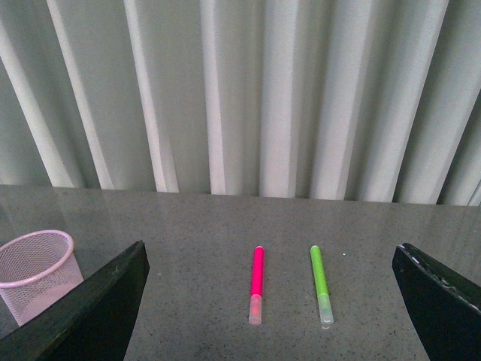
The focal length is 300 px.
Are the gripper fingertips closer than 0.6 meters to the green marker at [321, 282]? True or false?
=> True.
